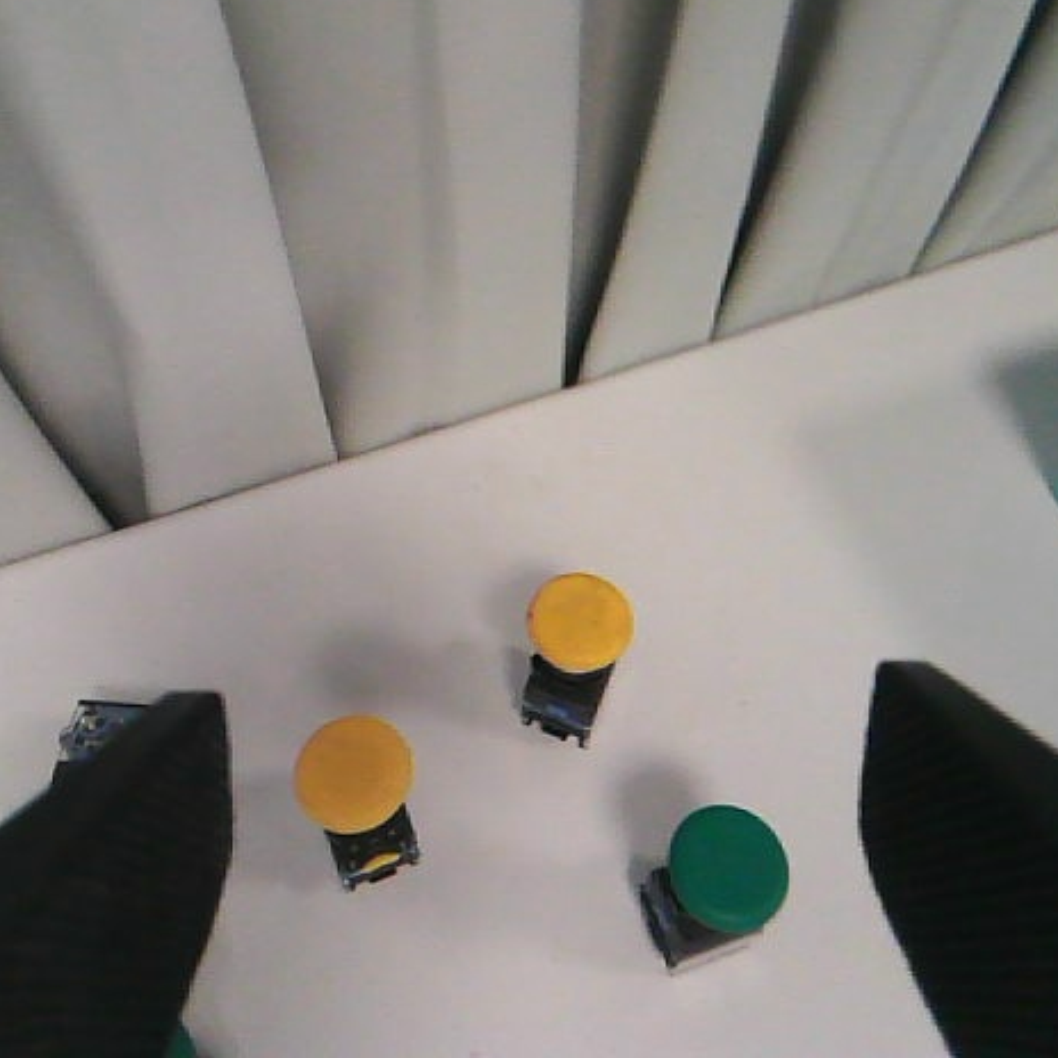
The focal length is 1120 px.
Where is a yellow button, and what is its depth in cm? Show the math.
Pixel: (354, 767)
Endpoints: (314, 734), (393, 813)
Size in pixels = sqrt((393 - 314)**2 + (813 - 734)**2) = 112 px
Actual size ~ 3.7 cm
Distance = focal length * actual size / size in pixels = 1120 * 3.7 / 112 = 37.0 cm
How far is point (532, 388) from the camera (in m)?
0.552
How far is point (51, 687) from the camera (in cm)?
45.4
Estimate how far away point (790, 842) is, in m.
0.435
